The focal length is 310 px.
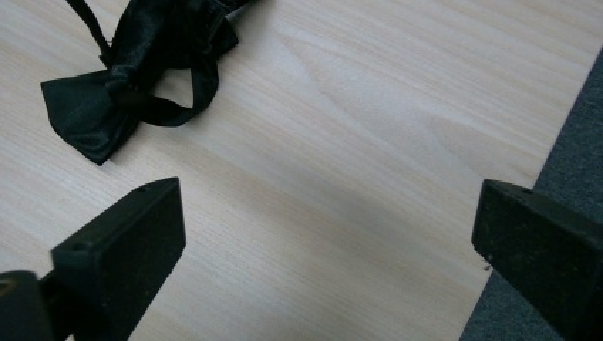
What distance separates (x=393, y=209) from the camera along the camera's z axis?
14.8 cm

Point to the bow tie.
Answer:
(142, 64)

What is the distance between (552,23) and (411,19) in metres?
0.068

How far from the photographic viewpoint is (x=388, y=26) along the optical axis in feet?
0.510

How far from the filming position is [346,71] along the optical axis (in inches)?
6.08

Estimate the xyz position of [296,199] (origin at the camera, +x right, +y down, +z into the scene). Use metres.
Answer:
(-0.002, 0.014, 0.150)

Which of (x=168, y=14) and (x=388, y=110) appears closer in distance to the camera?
(x=168, y=14)

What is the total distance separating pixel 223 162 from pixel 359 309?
96 mm

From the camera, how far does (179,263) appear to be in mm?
150

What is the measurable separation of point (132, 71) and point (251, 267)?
100 millimetres

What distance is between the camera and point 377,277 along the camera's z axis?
14.5 centimetres

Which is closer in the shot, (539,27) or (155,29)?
(155,29)

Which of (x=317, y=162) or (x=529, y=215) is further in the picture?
(x=317, y=162)

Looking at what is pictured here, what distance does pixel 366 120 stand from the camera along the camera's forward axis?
152 mm

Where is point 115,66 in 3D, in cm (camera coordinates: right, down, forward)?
(-7.4, -4.2, 12.2)

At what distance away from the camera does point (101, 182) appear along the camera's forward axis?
0.156 meters

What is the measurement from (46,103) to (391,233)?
0.177 meters

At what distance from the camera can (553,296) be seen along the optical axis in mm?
67
